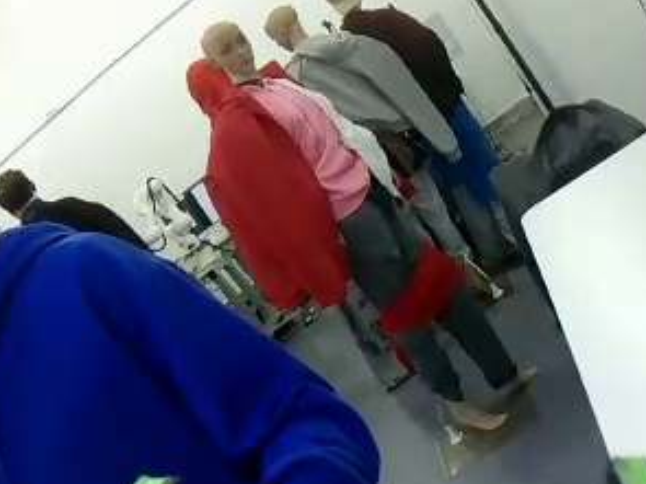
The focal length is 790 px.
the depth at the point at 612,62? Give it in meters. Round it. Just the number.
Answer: 3.6
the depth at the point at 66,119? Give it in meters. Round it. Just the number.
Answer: 4.6
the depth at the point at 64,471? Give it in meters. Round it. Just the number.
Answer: 0.7
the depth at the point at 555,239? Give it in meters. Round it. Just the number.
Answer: 1.4
